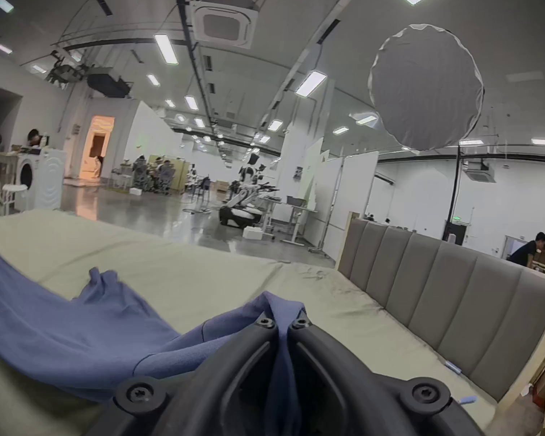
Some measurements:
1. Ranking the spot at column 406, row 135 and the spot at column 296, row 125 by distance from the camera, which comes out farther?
spot at column 296, row 125
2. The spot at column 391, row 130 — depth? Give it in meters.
1.19
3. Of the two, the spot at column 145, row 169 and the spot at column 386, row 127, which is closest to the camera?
spot at column 386, row 127
